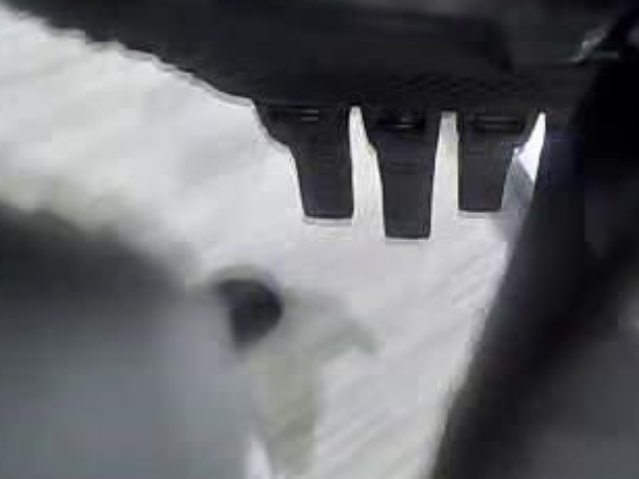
Give me the range from the camera to the point at (x=577, y=303).
A. 107 mm B. 183 mm C. 63 mm D. 312 mm
C. 63 mm
camera distance: the point at (x=171, y=188) less than the point at (x=552, y=59)?
A. No B. Yes
A. No
Tell me the distance from the viewpoint to the point at (x=604, y=450).
A. 39 mm B. 67 mm
B. 67 mm
The point at (x=606, y=46) is how far from the camera?
A. 157 mm B. 60 mm C. 255 mm D. 97 mm
B. 60 mm
Can you tell me which is farther away, the point at (x=290, y=394) or the point at (x=583, y=328)?
A. the point at (x=583, y=328) B. the point at (x=290, y=394)
B. the point at (x=290, y=394)
